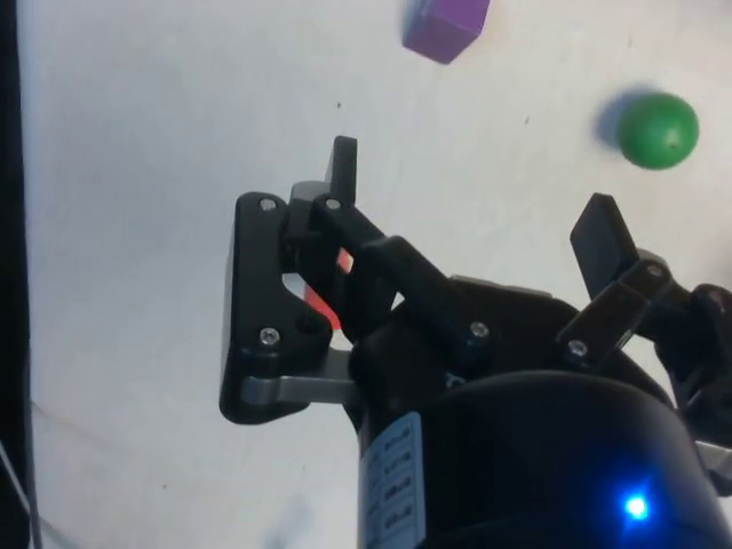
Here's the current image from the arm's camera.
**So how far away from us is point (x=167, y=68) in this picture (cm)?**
39.7 cm

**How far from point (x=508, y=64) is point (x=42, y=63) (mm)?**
263 mm

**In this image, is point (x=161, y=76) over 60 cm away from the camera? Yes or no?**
no

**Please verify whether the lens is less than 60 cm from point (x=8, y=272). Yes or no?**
yes

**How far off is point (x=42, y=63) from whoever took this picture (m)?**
0.396 m

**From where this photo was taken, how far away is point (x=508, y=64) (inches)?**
15.6 in

